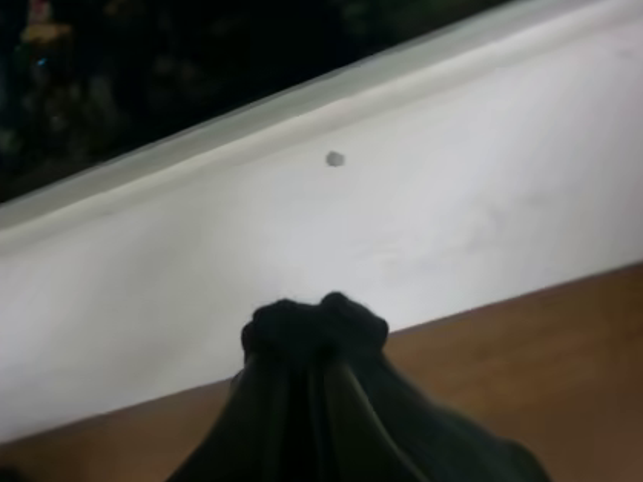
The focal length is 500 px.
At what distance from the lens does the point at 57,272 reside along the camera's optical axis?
22.06 inches

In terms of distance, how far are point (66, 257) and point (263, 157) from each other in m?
0.26

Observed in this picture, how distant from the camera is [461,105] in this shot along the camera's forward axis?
0.48 meters

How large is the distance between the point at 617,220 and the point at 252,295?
461 mm

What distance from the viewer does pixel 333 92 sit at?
0.47 m

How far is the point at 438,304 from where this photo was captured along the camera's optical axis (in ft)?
2.31

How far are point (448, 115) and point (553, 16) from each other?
4.58 inches

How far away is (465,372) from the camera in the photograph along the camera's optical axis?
66.8 cm

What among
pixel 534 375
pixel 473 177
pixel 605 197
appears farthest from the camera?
pixel 534 375

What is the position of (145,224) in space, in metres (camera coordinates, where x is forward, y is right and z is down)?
(0.527, -0.190, -0.017)

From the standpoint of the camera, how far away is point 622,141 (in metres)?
0.54

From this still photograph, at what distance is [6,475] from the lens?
73.0 cm

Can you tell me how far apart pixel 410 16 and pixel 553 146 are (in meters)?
0.20

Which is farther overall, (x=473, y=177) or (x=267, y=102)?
(x=473, y=177)

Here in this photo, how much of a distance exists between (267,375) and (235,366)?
0.70 m

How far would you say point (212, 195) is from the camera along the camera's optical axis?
1.681ft

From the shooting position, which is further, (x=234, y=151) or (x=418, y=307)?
(x=418, y=307)

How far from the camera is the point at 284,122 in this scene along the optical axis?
1.535 ft

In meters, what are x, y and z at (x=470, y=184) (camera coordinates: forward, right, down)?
(0.550, 0.161, -0.061)

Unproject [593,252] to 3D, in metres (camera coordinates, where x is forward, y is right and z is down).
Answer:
(0.666, 0.353, 0.015)

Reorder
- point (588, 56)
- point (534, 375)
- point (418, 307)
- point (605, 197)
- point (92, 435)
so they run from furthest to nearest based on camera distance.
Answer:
point (92, 435)
point (418, 307)
point (534, 375)
point (605, 197)
point (588, 56)

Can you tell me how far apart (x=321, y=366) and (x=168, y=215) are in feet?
1.55

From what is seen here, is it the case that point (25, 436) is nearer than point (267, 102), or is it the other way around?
point (267, 102)
